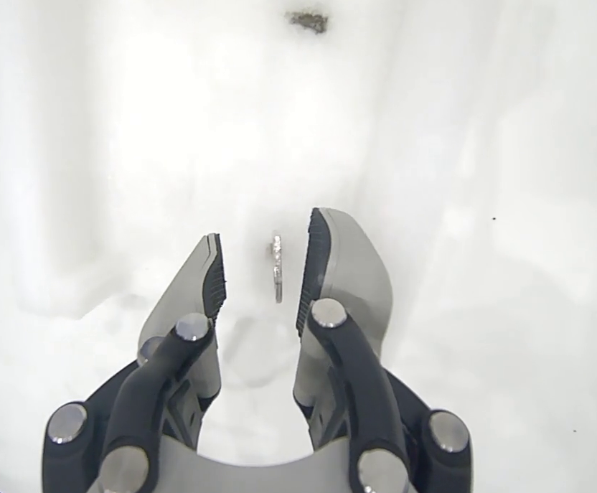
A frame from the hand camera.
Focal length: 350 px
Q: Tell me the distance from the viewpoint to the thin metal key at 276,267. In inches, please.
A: 6.2
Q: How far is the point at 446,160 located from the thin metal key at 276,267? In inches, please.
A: 3.3
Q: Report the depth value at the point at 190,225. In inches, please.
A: 6.3
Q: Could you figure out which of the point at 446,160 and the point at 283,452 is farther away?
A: point at 283,452
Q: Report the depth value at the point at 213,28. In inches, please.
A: 4.9
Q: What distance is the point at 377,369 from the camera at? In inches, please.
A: 3.0
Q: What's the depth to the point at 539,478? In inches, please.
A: 8.5
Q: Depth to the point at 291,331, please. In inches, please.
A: 7.4
